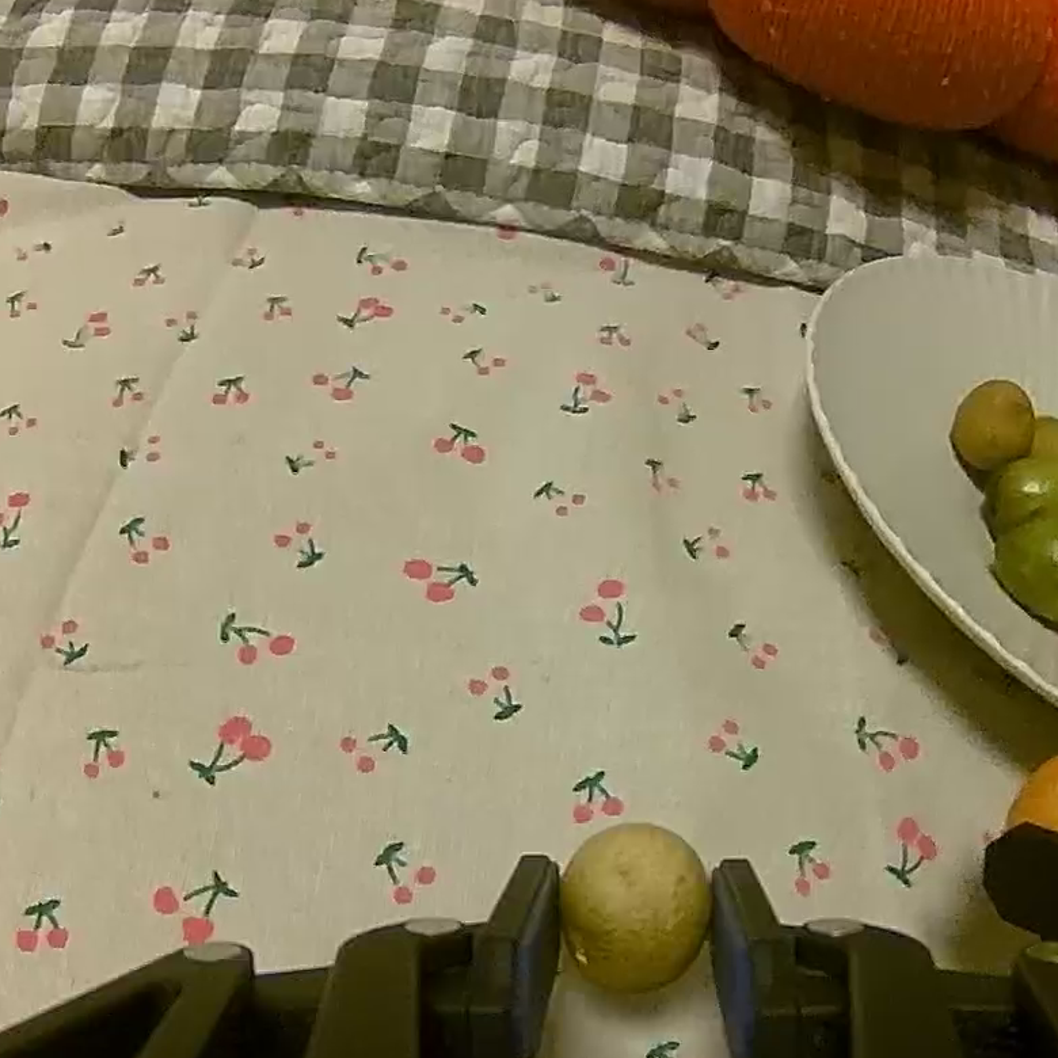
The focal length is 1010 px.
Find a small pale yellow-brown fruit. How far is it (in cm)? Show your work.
Position in the image: (631, 886)
Opposite edges: (634, 824), (634, 992)
Apparent size = 992 - 824 = 168 px
Physical size ≈ 2.6 cm
Depth = focal length × physical size / apparent size = 1010 × 2.6 / 168 = 15.6 cm
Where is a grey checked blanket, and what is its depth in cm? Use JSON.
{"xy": [314, 16], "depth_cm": 30.7}
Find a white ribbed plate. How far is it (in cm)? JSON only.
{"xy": [902, 335], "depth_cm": 31.3}
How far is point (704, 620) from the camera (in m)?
0.251
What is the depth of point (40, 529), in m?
0.219
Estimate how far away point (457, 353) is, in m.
0.293
